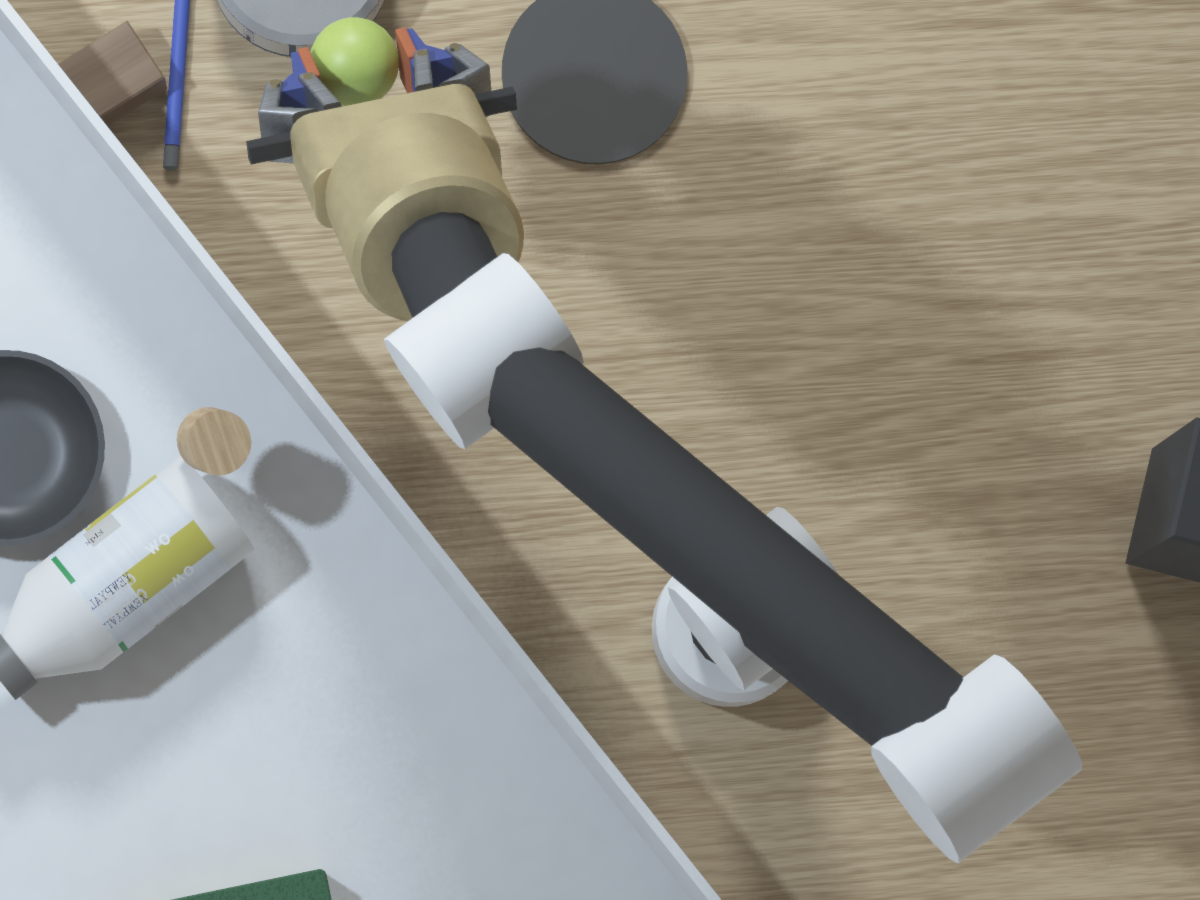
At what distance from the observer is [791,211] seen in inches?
79.45

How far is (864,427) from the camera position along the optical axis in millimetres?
2006

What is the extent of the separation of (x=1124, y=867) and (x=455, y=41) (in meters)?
0.50

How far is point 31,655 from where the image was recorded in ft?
6.30

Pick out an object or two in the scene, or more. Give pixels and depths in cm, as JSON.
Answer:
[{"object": "block", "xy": [115, 73], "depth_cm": 198.0}, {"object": "ball", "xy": [356, 60], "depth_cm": 185.6}]

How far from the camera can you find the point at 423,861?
1963mm

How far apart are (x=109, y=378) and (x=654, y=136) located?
0.929 feet

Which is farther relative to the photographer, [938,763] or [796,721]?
[796,721]

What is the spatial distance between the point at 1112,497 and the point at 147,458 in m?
0.46

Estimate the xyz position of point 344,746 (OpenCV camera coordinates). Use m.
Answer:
(-0.119, 0.138, 1.967)

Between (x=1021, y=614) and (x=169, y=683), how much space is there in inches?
15.84

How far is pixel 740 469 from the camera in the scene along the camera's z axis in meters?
2.00

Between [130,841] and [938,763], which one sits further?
[130,841]

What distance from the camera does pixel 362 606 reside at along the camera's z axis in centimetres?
197.7

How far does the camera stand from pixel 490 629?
1920 millimetres

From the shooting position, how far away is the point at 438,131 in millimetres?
1770

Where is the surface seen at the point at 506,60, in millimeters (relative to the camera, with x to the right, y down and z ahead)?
(-45, -186, 2015)
